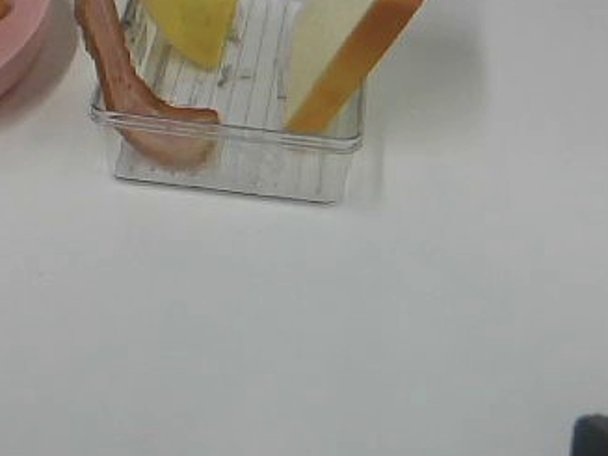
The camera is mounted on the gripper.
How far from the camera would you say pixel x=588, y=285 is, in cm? 45.6 cm
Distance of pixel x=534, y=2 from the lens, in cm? 60.4 cm
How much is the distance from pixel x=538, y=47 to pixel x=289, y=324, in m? 0.260 m
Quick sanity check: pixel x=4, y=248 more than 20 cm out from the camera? Yes
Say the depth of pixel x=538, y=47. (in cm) 57.5 cm
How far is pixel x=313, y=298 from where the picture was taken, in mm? 437 mm
